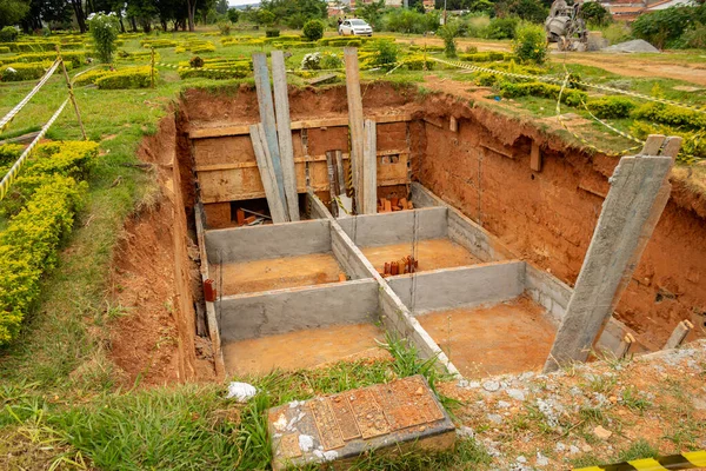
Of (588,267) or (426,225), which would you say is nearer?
(588,267)

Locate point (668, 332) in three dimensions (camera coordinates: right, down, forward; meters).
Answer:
(4.13, 1.27, 6.78)

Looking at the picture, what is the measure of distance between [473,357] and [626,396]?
4.20 metres

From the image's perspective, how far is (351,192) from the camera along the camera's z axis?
1351 centimetres

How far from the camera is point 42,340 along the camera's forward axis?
402cm

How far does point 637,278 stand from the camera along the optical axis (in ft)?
23.7

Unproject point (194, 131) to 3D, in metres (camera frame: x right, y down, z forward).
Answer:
(-3.80, -2.50, 12.43)

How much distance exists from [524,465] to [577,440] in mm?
465

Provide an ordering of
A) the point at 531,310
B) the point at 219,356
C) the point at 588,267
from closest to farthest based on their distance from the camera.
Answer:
1. the point at 588,267
2. the point at 219,356
3. the point at 531,310

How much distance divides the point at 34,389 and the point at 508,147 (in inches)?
343

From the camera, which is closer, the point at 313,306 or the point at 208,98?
the point at 313,306

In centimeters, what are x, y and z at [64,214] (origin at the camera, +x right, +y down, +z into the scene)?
(-295, -21, 529)

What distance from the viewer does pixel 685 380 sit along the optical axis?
3941 mm

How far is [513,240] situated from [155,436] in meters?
8.36

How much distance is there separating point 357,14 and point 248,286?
35446 mm

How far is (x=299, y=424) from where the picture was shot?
10.3 ft

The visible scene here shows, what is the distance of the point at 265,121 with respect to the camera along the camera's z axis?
42.0ft

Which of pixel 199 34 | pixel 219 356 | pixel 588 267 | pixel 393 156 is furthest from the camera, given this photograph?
pixel 199 34

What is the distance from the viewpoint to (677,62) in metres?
14.3

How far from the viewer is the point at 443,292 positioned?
29.7ft

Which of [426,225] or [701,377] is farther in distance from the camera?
[426,225]

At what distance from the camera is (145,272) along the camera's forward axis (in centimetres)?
561

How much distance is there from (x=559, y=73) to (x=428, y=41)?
548 inches
